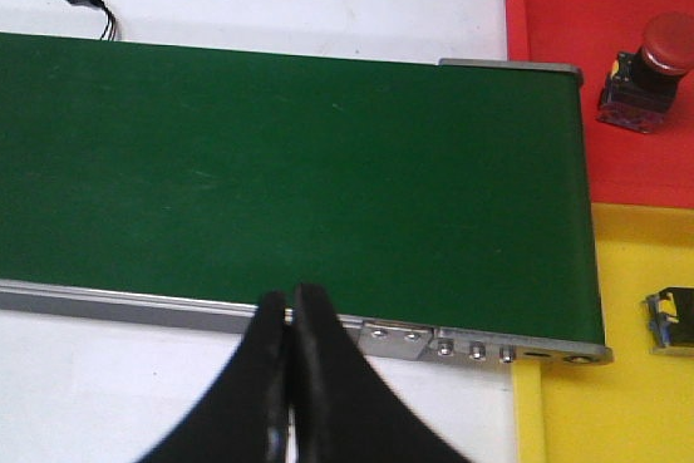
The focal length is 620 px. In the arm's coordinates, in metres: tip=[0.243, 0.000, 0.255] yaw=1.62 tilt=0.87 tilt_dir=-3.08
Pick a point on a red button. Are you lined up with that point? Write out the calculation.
Red button: pixel (670, 31)
Spot straight below the gripper: (313, 453)
Gap right in the picture ≈ 0.205 m
Gap up in the picture ≈ 0.203 m
Picture right, in the arm's axes = (cos(yaw), sin(yaw)) = (cos(1.62), sin(1.62)) = (-0.049, 0.999)
Picture up, in the arm's axes = (-sin(yaw), cos(yaw)) = (-0.999, -0.049)
Move = gap right × picture right + gap up × picture up = 0.205 × (-0.049, 0.999) + 0.203 × (-0.999, -0.049) = (-0.213, 0.195) m
New position = tip + move = (0.243, 0.000) + (-0.213, 0.195) = (0.030, 0.195) m
Distance to move = √((-0.213)² + 0.195²) = 0.289 m
Lined up (within 0.02 m)? 0.289 ≥ 0.02, so no
